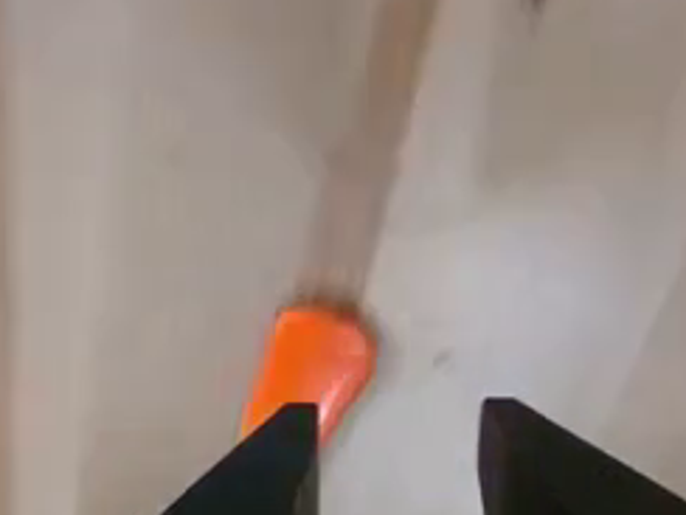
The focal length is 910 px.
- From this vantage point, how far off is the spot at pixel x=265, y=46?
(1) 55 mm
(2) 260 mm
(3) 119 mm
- 3
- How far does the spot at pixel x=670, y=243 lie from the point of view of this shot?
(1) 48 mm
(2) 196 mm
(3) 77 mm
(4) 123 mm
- 4
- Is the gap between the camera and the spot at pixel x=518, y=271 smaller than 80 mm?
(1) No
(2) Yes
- 1
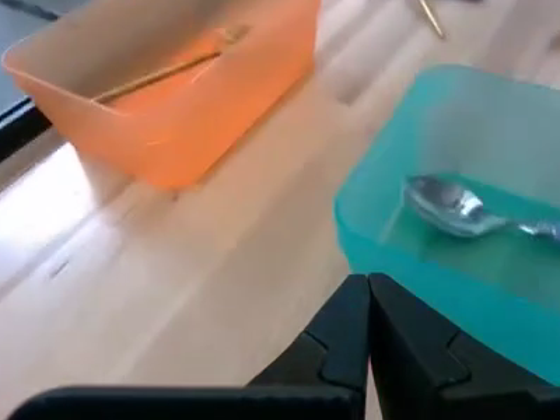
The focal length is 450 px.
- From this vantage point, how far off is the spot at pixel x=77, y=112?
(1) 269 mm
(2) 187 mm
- 1
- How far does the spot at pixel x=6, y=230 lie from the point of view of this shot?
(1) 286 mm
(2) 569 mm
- 1
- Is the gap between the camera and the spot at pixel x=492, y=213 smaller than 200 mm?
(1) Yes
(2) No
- 2
